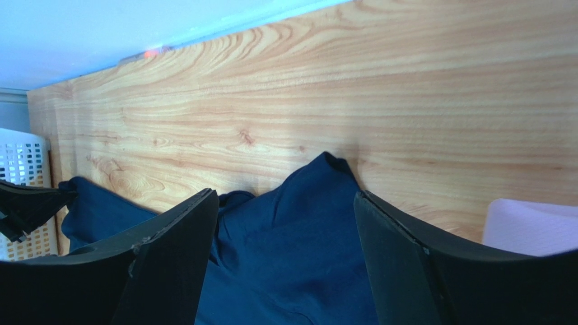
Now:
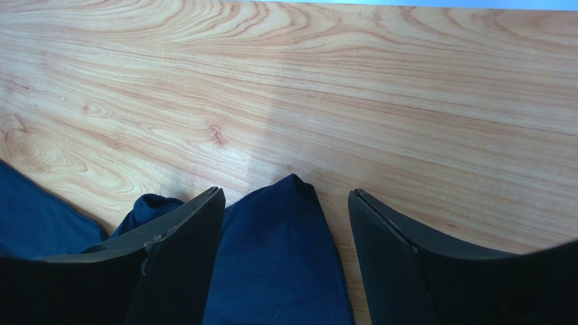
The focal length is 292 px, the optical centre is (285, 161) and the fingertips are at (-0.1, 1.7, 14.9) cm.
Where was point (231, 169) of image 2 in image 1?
[261, 160]
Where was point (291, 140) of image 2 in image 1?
[298, 126]
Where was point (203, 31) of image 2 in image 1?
[221, 61]
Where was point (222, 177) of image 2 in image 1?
[256, 168]
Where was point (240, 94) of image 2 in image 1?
[255, 101]
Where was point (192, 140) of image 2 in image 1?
[230, 145]
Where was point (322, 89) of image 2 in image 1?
[312, 80]
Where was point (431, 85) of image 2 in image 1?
[389, 55]
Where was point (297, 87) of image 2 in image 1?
[294, 84]
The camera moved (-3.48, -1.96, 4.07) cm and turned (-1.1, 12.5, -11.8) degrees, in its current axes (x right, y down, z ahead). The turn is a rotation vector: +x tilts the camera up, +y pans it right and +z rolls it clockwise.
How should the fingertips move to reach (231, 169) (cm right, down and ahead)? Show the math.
In image 1: (261, 160)
Lens distortion: small
Corrected for the turn = (261, 160) rotated by (1.1, -12.5, 11.8) degrees = (196, 142)
Disparity in x = 196 - 231 = -35 px
Pixels from centre = 196 - 285 = -89 px
Depth = (focal length · move right - pixels from centre · move ahead) / disparity = (292 · (-3.48) - (-89) · 4.07) / (-35) = (-1016.16 - (-362.23)) / (-35) = -653.93 / (-35) = 18.7 cm
Right of the camera = (x - centre x) · depth / focal length = (231 - 285) · 18.7 / 292 = -3.5 cm
Down from the camera = (y - centre y) · depth / focal length = (169 - 161) · 18.7 / 292 = 0.5 cm
From the fingertips = (right, down, depth) - fingertips = (-3.5, 0.5, 18.7) - (-0.1, 1.7, 14.9) = (-3.4, -1.2, 3.8) cm
Between the fingers? no
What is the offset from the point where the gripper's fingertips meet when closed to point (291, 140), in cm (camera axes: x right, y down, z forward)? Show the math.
In image 1: (298, 126)
Lens distortion: small
Corrected for the turn = (298, 126) rotated by (1.1, -12.5, 11.8) degrees = (242, 117)
Disparity in x = 242 - 291 = -49 px
Pixels from centre = 242 - 285 = -43 px
Depth = (focal length · move right - pixels from centre · move ahead) / disparity = (292 · (-3.48) - (-43) · 4.07) / (-49) = (-1016.16 - (-175.01)) / (-49) = -841.15 / (-49) = 17.2 cm
Right of the camera = (x - centre x) · depth / focal length = (291 - 285) · 17.2 / 292 = 0.4 cm
Down from the camera = (y - centre y) · depth / focal length = (140 - 161) · 17.2 / 292 = -1.2 cm
From the fingertips = (right, down, depth) - fingertips = (0.4, -1.2, 17.2) - (-0.1, 1.7, 14.9) = (0.5, -2.9, 2.3) cm
Between the fingers? no
